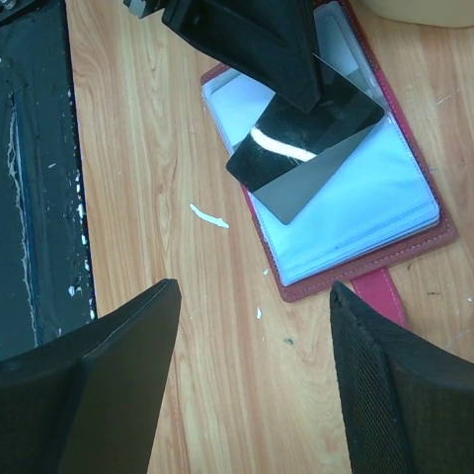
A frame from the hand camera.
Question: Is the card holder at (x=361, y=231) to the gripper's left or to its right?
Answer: Right.

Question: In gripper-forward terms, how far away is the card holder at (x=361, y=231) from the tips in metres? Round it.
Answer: 0.07 m.

